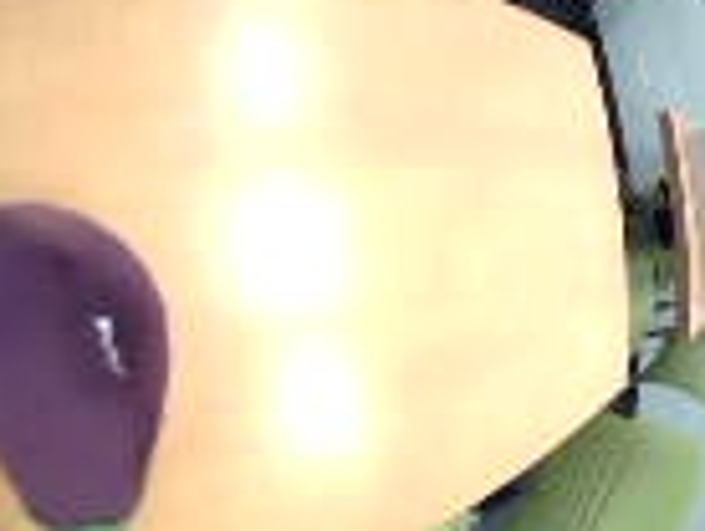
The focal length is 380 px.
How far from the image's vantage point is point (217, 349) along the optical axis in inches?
7.30

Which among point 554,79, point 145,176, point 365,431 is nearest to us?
point 145,176

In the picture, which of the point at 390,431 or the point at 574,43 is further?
the point at 574,43

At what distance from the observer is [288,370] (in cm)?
20.7

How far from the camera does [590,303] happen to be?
38.4 cm

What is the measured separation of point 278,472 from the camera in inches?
8.03

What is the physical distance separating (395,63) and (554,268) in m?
0.235

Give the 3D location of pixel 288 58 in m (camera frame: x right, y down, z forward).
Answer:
(-0.035, -0.118, 0.201)

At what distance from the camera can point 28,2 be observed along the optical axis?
0.410 feet

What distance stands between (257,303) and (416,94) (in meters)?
0.174

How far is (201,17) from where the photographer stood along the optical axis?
174 millimetres

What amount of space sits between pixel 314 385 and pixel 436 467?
0.430ft

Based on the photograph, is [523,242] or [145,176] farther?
[523,242]

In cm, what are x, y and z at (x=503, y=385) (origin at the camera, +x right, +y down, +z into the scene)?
(12.7, 10.0, 30.3)

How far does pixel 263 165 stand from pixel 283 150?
0.015 meters

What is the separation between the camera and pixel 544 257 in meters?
0.331

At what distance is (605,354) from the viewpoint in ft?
1.347

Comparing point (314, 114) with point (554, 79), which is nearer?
point (314, 114)

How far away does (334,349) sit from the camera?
222mm

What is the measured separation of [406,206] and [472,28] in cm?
17.7

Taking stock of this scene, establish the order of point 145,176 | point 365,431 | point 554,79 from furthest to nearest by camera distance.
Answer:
point 554,79 > point 365,431 > point 145,176

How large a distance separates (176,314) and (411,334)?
0.147 m

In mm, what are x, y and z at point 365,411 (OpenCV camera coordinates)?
(9, 92, 233)
